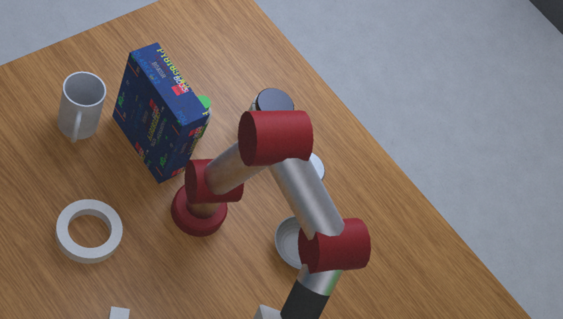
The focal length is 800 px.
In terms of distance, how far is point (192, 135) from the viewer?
4.654 ft

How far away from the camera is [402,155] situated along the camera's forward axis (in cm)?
268.3

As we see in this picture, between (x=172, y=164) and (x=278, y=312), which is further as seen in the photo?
(x=172, y=164)

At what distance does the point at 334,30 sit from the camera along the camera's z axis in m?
2.875

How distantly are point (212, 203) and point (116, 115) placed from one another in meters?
0.283

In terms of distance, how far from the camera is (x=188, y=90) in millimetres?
1393

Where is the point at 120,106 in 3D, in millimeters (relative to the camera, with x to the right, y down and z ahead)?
(-305, -101, 1512)

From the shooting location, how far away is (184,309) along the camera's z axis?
4.625ft

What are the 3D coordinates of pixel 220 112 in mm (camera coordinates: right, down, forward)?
(-127, -97, 1650)

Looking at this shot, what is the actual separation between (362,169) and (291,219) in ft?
0.758

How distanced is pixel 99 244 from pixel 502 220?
1.654 metres

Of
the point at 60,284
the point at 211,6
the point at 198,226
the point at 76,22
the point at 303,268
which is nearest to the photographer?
the point at 303,268

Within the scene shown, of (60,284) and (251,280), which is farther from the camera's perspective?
(251,280)

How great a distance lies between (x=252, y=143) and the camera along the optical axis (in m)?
1.107

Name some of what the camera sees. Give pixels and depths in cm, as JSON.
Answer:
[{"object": "box", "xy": [159, 112], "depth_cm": 139.9}, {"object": "mug", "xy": [78, 115], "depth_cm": 142.4}]

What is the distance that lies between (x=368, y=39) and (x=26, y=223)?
178.0cm

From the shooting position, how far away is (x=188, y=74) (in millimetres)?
1672

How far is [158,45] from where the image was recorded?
4.664 ft
